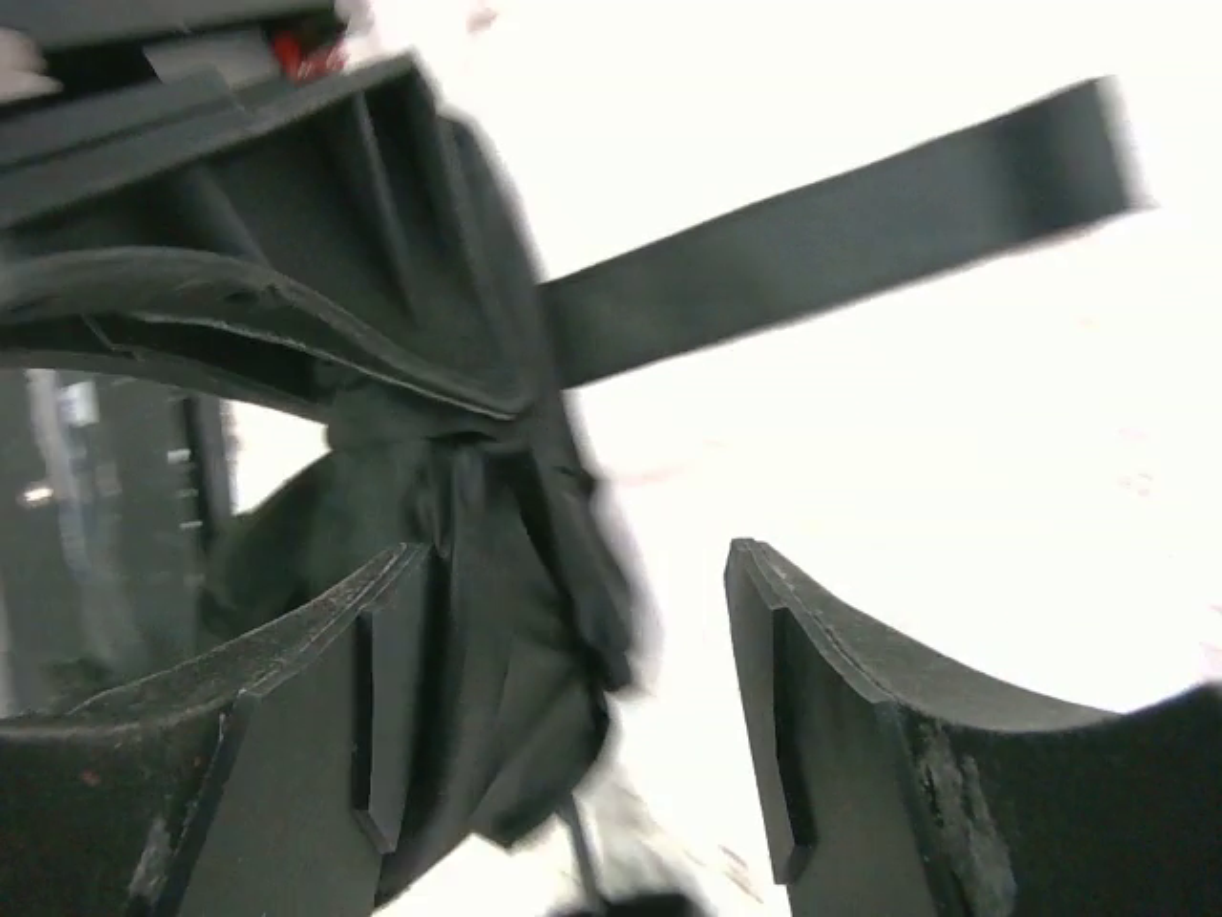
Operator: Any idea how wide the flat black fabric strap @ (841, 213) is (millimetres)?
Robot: 30 mm.
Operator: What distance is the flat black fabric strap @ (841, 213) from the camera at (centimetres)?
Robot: 18.1 cm.
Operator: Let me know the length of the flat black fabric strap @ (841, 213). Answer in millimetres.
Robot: 142 mm.
